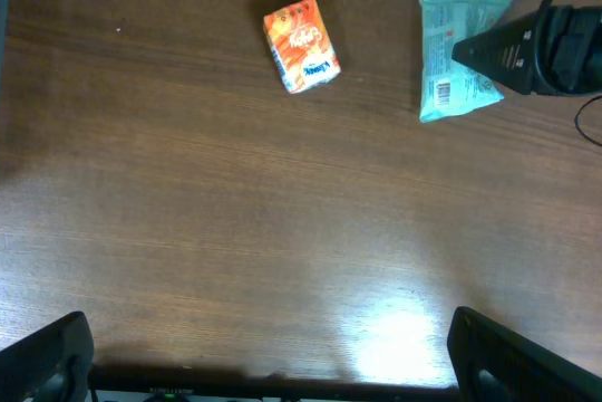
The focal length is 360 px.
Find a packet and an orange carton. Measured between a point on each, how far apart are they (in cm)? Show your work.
Packet: at (458, 91), depth ≈ 36.5 cm
Orange carton: at (295, 29), depth ≈ 33.9 cm
Difference across the image ≈ 17.4 cm
Depth difference = 36.5 - 33.9 = 2.6 cm
Total distance = sqrt(difference across the image^2 + depth difference^2) = sqrt(17.4^2 + 2.6^2) = 17.6 cm
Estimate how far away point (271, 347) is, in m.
0.407
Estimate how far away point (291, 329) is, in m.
0.408
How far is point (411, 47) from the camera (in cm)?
38.8
